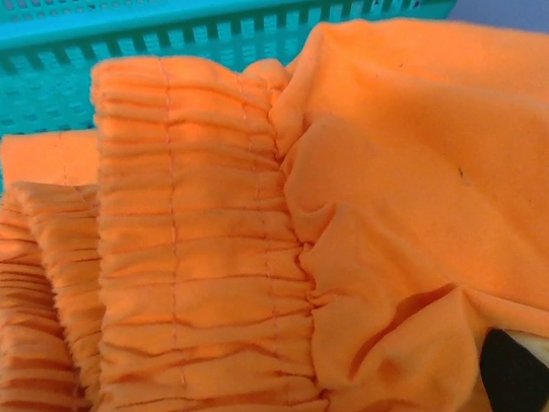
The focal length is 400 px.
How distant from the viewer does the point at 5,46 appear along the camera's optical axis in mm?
144

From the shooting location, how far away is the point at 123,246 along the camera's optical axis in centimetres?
8.9

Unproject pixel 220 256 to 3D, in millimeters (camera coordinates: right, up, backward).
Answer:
(-12, -12, -92)

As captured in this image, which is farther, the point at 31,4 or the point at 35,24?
the point at 31,4

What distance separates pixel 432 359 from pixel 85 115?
7.31 inches

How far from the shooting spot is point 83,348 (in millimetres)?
85

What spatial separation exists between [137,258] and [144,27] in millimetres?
109

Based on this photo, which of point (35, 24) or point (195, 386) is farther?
point (35, 24)

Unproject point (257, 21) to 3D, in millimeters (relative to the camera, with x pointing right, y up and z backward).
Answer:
(-7, 80, -170)

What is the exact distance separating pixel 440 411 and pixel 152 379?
0.06 meters

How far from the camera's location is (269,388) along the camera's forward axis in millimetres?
82

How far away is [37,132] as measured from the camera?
195mm

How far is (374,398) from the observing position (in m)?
0.08

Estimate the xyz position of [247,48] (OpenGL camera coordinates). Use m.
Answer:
(-0.013, 0.074, -0.183)

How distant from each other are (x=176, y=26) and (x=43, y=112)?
0.256ft

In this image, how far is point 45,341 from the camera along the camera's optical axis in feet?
0.28

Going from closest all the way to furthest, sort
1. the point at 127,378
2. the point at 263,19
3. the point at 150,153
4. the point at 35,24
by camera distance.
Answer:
the point at 127,378 → the point at 150,153 → the point at 35,24 → the point at 263,19

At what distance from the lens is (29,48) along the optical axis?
5.97 inches

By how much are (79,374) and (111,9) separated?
129 millimetres

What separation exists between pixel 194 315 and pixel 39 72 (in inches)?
5.44

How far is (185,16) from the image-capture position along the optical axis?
0.15 metres

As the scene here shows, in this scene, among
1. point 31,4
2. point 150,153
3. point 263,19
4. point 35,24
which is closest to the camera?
point 150,153

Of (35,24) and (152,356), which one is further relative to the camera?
(35,24)
